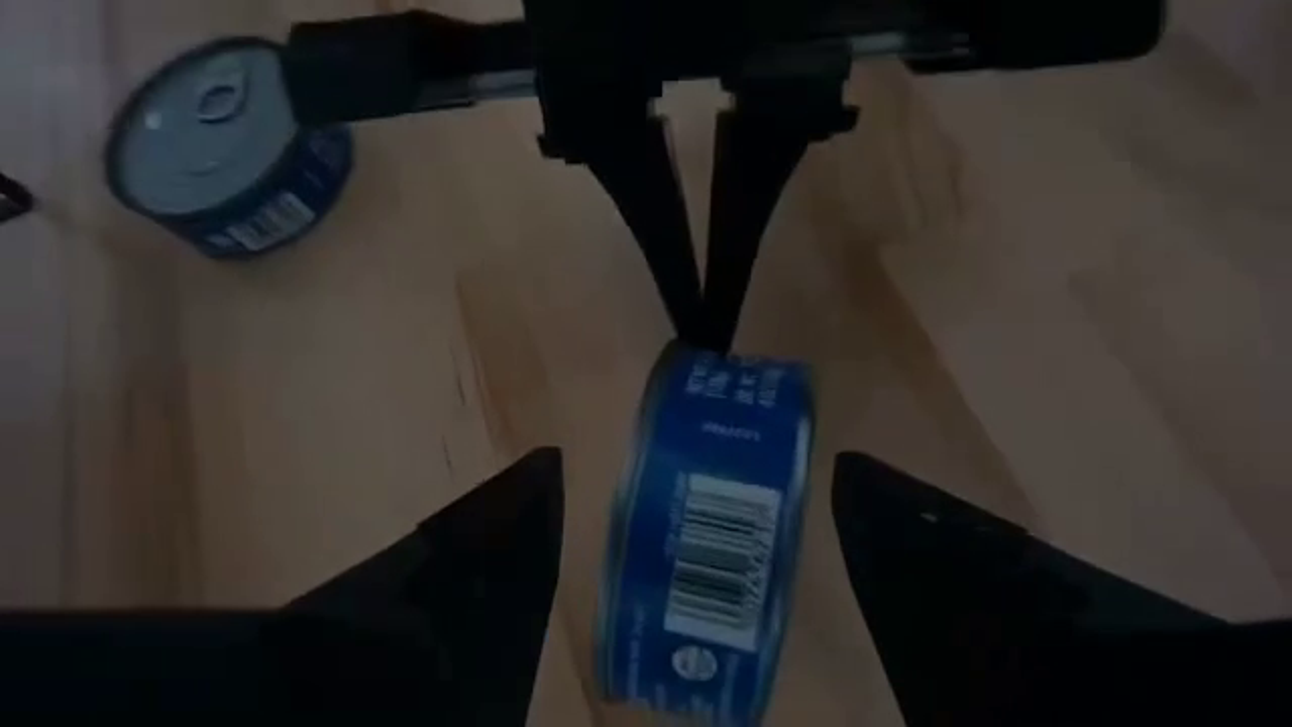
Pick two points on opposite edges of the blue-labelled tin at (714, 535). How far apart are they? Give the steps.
Actual size: about 3.7 cm
Edge pixels: (613, 521), (797, 548)
Apparent size = sqrt((797 - 613)^2 + (548 - 521)^2) = 186 px
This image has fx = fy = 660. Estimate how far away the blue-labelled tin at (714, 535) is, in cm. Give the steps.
Depth = focal length * actual size / apparent size = 660 * 3.7 / 186 = 13.1 cm
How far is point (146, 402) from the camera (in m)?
0.247
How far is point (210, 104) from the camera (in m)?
0.255
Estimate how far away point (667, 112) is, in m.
0.257
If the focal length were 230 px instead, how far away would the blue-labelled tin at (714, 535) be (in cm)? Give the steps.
Depth = focal length * actual size / apparent size = 230 * 3.7 / 186 = 4.6 cm
